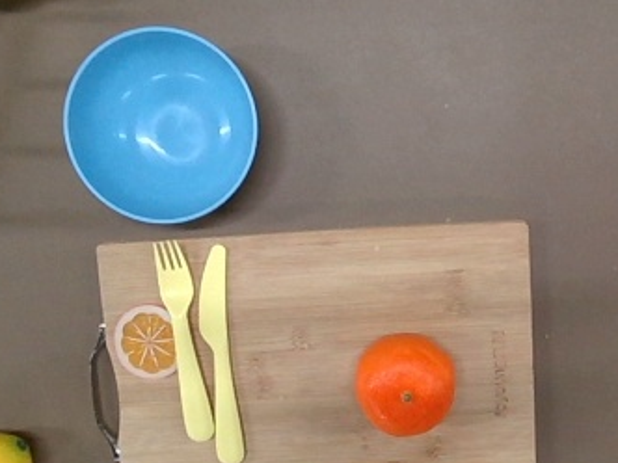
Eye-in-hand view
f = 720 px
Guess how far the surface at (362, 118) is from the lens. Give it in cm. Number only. 55.2
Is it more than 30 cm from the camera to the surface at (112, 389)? Yes.
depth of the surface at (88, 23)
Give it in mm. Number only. 572
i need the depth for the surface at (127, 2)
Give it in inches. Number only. 22.3
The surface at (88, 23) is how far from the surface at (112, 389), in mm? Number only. 284
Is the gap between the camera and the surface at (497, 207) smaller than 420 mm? No.
